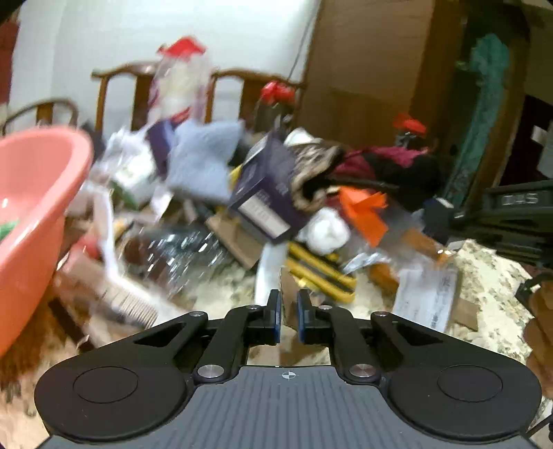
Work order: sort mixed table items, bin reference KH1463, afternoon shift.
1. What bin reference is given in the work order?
KH1463
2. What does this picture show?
A black gripper in the foreground faces a table piled with mixed items such as cloth, boxes and plastic packaging, with wooden chairs behind it and part of a pinkish-red container on the left.
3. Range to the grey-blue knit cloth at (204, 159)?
23.2 cm
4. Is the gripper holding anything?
It does not appear to be holding anything clearly, though a thin brownish item is visible right behind its fingertips.
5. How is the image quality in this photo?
The picture is somewhat soft, with speckled bright highlights on many of the items.
